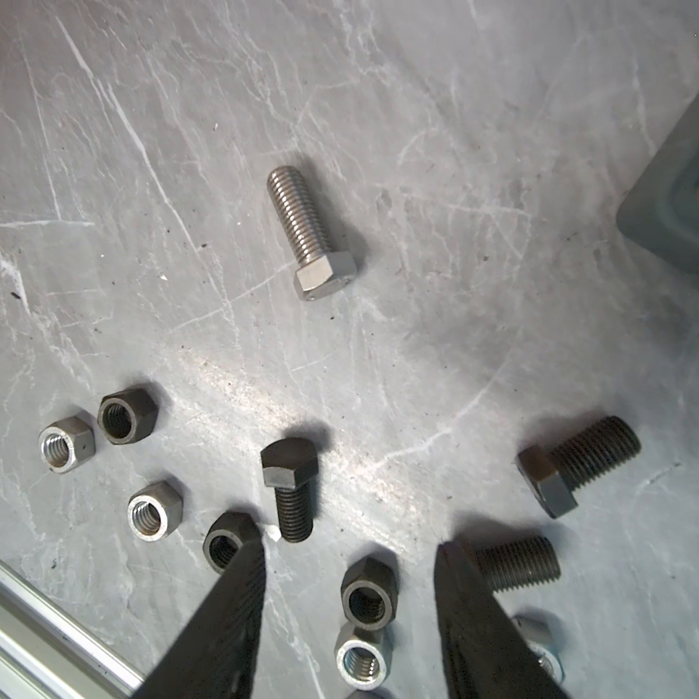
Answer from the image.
[request] Treated as a south-up map, would the silver screw at <328, 268> lie to the north of the black nut at <126, 413>?
[reply] no
[request] If this photo were flipped vertically, top to bottom, would the black nut at <126, 413> be on the left or right side of the short black bolt at <289, 457>?
[reply] left
[request] If things can only be pushed leftward in the camera's view, which of the black nut at <126, 413> or the silver screw at <328, 268> should be pushed to widen the gap between them?
[reply] the black nut
